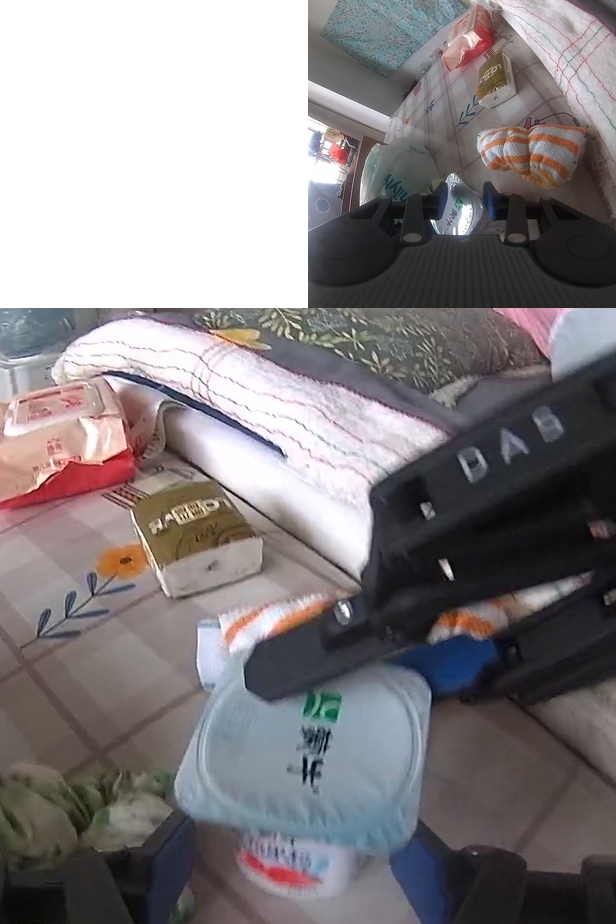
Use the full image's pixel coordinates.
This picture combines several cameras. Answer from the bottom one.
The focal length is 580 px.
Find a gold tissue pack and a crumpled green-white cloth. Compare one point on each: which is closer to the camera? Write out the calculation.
Gold tissue pack: at (197, 538), depth ~ 28.5 cm
Crumpled green-white cloth: at (60, 811), depth ~ 16.9 cm
Depths: 16.9 < 28.5
Closer: crumpled green-white cloth
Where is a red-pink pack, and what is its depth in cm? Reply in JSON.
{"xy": [53, 440], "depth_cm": 35.6}
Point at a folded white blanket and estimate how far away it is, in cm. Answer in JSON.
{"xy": [288, 410], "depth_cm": 33.8}
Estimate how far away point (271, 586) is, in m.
0.30
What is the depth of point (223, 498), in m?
0.31
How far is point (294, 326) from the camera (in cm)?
44.9
